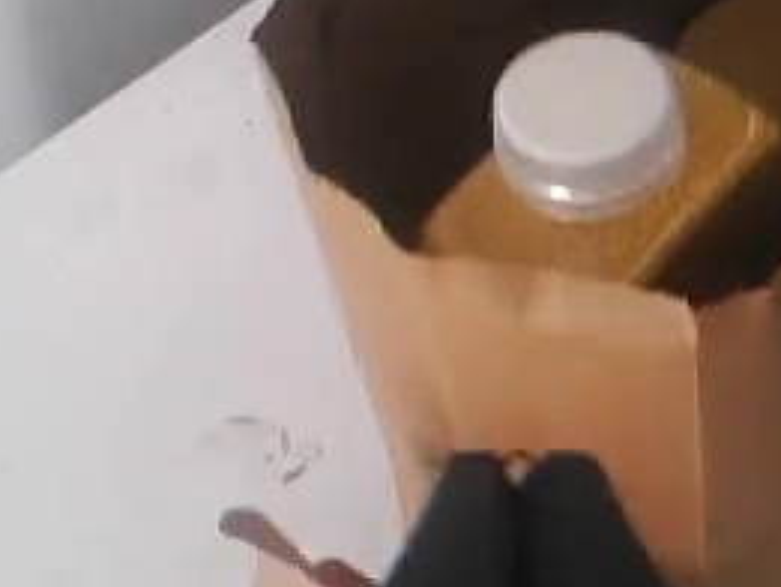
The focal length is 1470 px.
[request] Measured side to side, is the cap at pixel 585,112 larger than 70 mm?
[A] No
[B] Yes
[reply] [A] No
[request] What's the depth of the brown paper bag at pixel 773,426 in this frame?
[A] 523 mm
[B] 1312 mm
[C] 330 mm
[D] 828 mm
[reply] [C] 330 mm
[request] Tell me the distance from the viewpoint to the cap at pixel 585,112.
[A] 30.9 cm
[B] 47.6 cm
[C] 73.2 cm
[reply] [A] 30.9 cm
